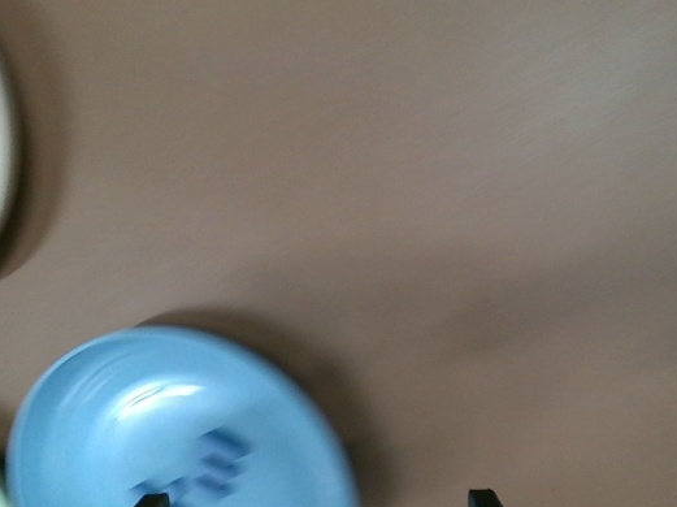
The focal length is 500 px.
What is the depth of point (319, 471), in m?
0.265
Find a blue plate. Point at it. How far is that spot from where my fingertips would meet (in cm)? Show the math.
Where the fingertips would meet: at (322, 497), depth ≈ 16.4 cm
Blue plate: at (172, 410), depth ≈ 27.6 cm
Forward = object depth - fingertip depth = 27.6 - 16.4 = 11.2 cm
Right of the fingertips ≈ -9.0 cm
Down from the fingertips ≈ -0.7 cm
Straight-line distance = sqrt(forward^2 + right^2 + down^2) = sqrt(11.2^2 + (-9.0)^2 + (-0.7)^2) = 14.4 cm
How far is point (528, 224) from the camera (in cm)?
23.3
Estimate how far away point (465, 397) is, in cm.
25.5
